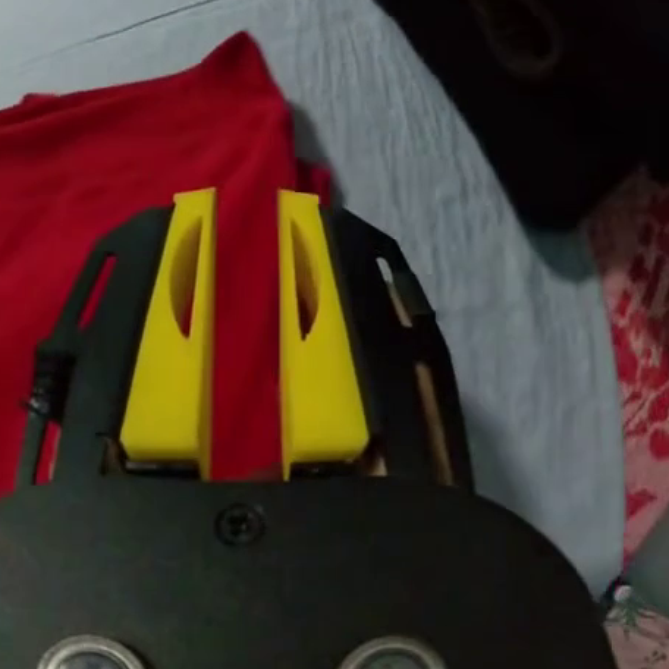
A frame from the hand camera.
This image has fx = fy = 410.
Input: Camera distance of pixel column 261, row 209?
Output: Pixel column 261, row 209 sits about 20.6cm away.
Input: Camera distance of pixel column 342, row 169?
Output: Pixel column 342, row 169 sits about 22.2cm away.
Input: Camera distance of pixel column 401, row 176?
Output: Pixel column 401, row 176 sits about 22.2cm away.
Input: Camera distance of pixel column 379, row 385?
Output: Pixel column 379, row 385 sits about 7.7cm away.
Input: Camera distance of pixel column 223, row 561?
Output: Pixel column 223, row 561 sits about 4.9cm away.
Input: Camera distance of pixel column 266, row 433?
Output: Pixel column 266, row 433 sits about 21.2cm away.
